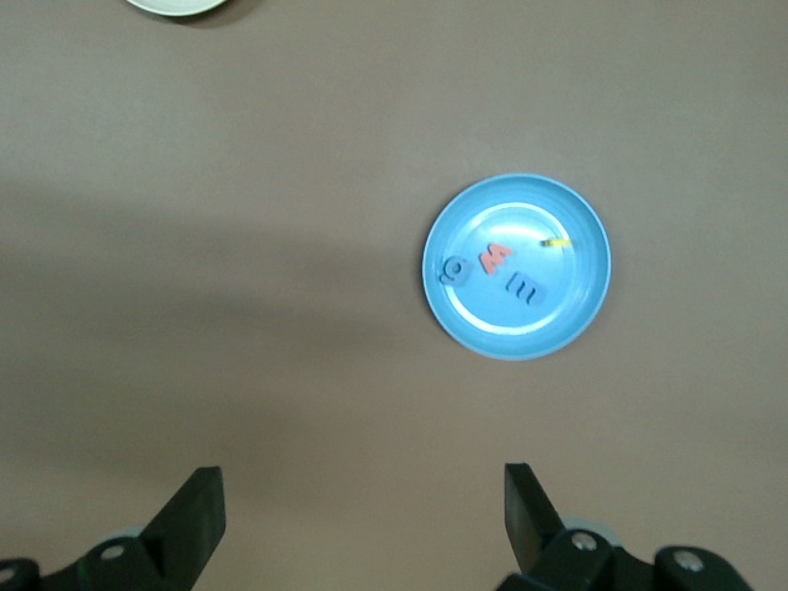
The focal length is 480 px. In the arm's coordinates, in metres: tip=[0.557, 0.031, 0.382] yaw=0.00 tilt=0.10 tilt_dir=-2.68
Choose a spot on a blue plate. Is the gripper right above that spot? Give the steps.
Blue plate: pixel (518, 266)
Spot straight below the gripper: (414, 295)
Error right in the image ~ 0.114 m
Error up in the image ~ 0.033 m
Image right, in the arm's axes = (cos(yaw), sin(yaw)) = (cos(0.00), sin(0.00)) = (1.000, 0.000)
Image up, in the arm's axes = (-sin(yaw), cos(yaw)) = (0.000, 1.000)
Move = error right * image right + error up * image up = 0.114 * (1.000, 0.000) + 0.033 * (0.000, 1.000) = (0.114, 0.033) m
New position = tip + move = (0.557, 0.031) + (0.114, 0.033) = (0.671, 0.064) m
Length of the move = sqrt(0.114**2 + 0.033**2) = 0.119 m
Lined up (within 0.02 m)? 0.119 >= 0.02, so no
